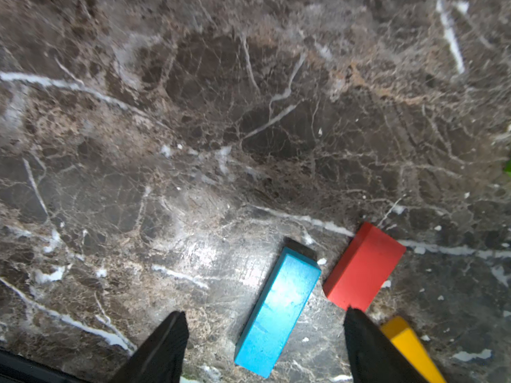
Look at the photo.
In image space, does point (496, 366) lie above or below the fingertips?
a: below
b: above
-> a
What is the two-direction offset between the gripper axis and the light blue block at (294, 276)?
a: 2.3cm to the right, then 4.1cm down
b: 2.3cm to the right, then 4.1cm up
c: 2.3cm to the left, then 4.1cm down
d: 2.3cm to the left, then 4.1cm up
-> a
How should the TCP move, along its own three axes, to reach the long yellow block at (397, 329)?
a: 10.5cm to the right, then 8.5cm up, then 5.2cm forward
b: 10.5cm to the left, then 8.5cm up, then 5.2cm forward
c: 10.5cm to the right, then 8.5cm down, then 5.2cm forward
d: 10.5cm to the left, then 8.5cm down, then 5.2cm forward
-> c
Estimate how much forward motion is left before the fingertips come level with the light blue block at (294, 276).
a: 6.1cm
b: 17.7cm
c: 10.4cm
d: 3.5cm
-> a
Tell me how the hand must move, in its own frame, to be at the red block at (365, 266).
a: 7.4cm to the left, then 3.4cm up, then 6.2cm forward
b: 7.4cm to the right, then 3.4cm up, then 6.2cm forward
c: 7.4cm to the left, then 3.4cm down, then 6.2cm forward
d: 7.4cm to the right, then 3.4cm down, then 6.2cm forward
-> d
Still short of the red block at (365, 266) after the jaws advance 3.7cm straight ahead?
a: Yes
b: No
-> a
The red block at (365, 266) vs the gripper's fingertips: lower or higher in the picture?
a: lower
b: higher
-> b
